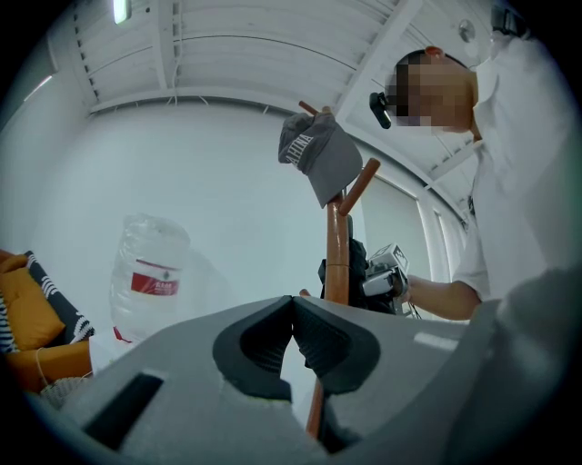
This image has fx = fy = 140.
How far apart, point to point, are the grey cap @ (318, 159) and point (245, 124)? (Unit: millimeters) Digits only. 1242
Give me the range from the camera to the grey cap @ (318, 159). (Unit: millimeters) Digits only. 219
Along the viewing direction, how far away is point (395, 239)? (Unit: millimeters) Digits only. 1285
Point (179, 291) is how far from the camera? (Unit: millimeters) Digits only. 499
